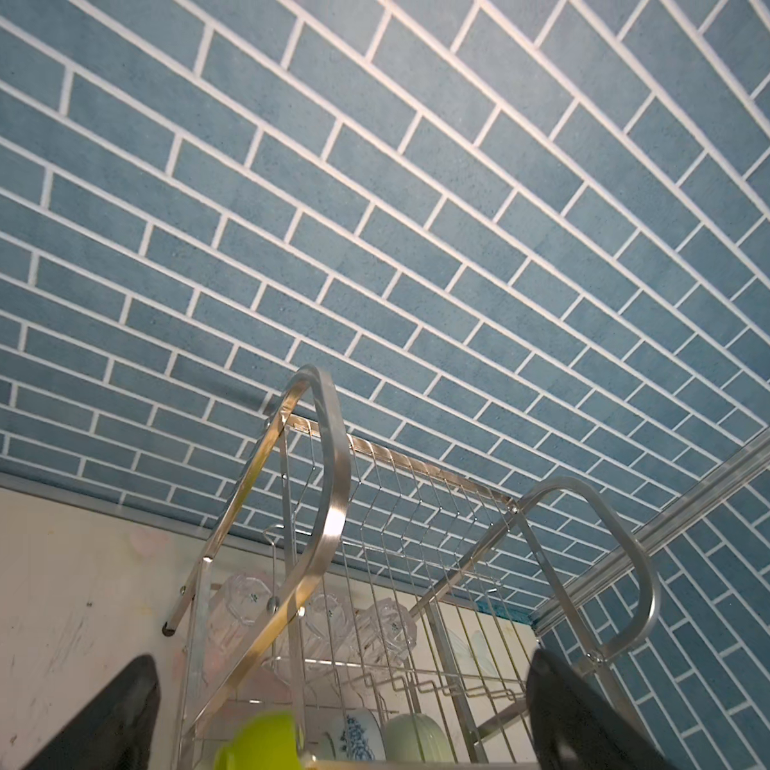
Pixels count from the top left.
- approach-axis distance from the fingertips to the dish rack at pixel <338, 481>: 13.9cm
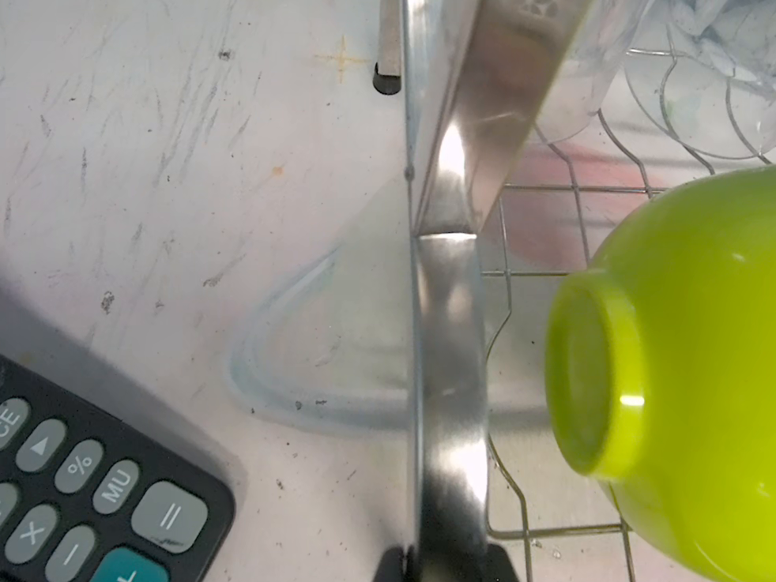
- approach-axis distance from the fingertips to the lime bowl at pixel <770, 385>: 1.1cm
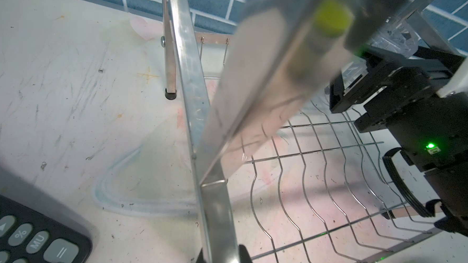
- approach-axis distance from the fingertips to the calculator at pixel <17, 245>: 4.0cm
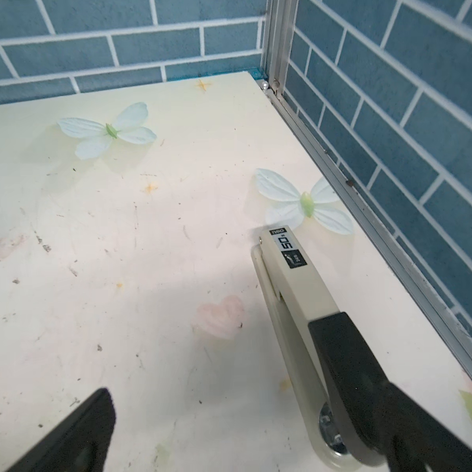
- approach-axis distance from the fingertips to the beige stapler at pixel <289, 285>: 8.2cm
